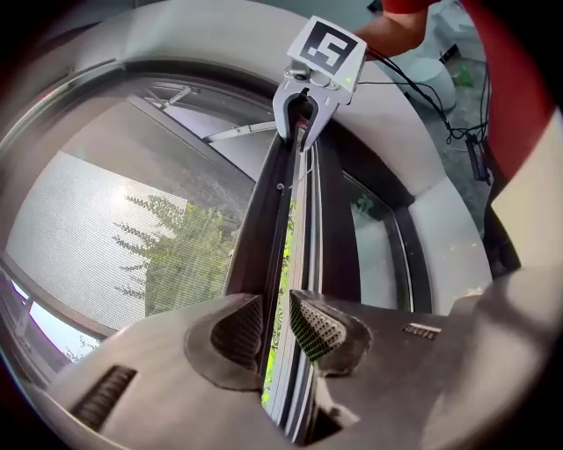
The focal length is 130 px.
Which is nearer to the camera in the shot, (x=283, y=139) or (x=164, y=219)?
(x=283, y=139)

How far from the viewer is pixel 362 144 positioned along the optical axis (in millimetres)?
391

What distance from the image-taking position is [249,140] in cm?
44.6

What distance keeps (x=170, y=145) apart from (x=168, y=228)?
312mm

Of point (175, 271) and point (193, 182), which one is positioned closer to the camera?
point (175, 271)

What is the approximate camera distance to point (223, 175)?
20.33 inches

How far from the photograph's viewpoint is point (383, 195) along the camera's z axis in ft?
1.900

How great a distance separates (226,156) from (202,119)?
172mm

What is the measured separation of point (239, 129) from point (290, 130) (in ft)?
0.961

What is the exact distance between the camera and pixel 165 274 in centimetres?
29.4

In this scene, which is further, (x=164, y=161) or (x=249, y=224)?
(x=164, y=161)

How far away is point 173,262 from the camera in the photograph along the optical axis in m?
0.320

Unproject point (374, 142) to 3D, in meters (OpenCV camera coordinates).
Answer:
(0.342, -0.299, 0.375)

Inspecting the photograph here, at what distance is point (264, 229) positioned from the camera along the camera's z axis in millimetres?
118

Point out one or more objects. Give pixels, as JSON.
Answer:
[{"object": "window screen", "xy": [115, 220]}]

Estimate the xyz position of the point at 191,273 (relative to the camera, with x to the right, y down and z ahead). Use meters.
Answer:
(-0.266, 0.147, 0.346)

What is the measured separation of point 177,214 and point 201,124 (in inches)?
13.42

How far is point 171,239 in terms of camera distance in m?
0.330
